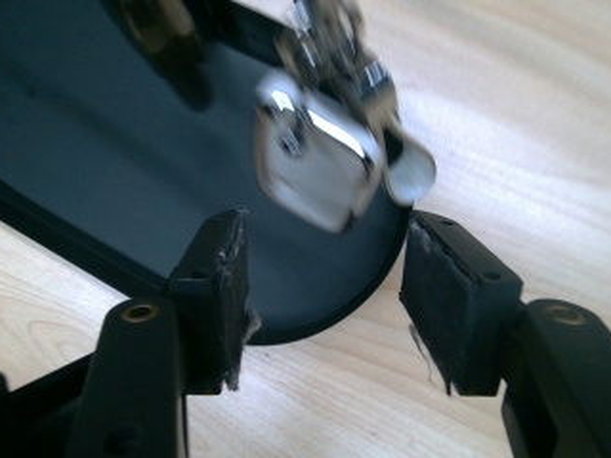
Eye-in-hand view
Which one is less deep in the scene, the spot at pixel <401, 42> or the spot at pixel <96, 361>?
spot at pixel <96, 361>
Distance of the spot at pixel <174, 180> from the lens? [inches] A rough figure will do.
9
Find the depth of the spot at pixel <443, 67>. [inches] A rough figure will do.
9
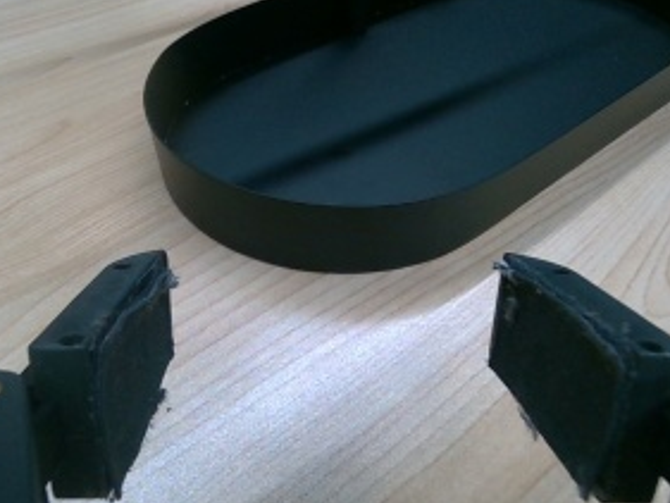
Which one is less deep in the scene, the spot at pixel <149, 103> or the black oval tray located at <339, 227>?
black oval tray located at <339, 227>
Distance of the spot at pixel <568, 103> from the lens? [inches] A rough figure will do.
10
Find the depth of the spot at pixel <387, 275>. [inches] A rough figure will do.
7
